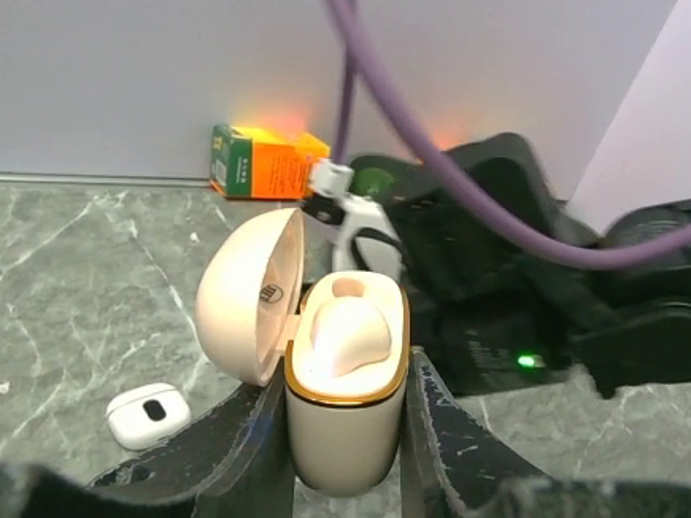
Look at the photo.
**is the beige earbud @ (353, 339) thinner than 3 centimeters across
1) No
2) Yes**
2

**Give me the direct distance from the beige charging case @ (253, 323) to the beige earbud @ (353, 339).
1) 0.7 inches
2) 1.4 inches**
1

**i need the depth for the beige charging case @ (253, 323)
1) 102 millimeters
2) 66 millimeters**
1

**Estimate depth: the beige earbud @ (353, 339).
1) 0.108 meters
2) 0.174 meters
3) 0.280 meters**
1

